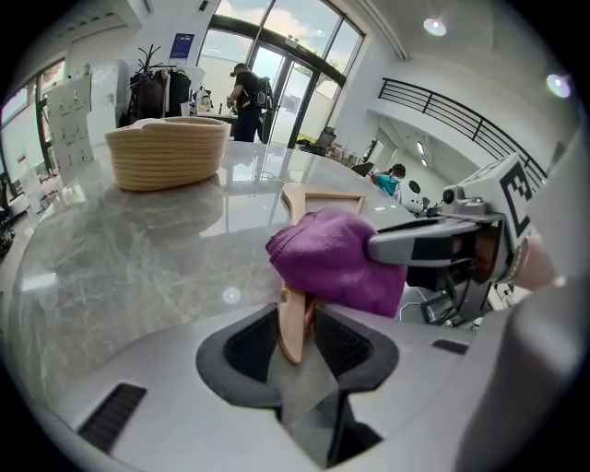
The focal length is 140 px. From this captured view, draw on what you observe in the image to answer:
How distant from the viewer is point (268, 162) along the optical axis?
36.9 centimetres

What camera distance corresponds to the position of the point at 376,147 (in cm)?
494.3

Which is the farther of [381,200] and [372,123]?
[372,123]

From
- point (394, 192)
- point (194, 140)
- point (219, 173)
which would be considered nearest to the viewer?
point (194, 140)

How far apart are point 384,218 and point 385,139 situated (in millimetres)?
6872

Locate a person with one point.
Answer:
(246, 93)

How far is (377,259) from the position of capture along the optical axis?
114 mm

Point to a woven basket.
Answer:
(168, 152)

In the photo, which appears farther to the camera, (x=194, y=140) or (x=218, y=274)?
(x=194, y=140)

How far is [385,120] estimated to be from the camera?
3.516 m

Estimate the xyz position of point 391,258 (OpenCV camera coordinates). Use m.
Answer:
(0.085, 0.020, 0.107)

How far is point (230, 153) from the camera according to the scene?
343 millimetres

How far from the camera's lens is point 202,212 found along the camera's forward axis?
15.6 centimetres

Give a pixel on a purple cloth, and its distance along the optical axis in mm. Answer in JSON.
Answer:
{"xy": [336, 258], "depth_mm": 113}

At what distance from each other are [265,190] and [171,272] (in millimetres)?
195

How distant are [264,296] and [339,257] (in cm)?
7.4

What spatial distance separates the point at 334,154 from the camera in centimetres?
353.5

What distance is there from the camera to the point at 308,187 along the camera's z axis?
0.942 ft

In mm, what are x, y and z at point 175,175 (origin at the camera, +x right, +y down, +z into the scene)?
(-166, -85, 153)

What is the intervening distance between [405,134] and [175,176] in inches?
248.25
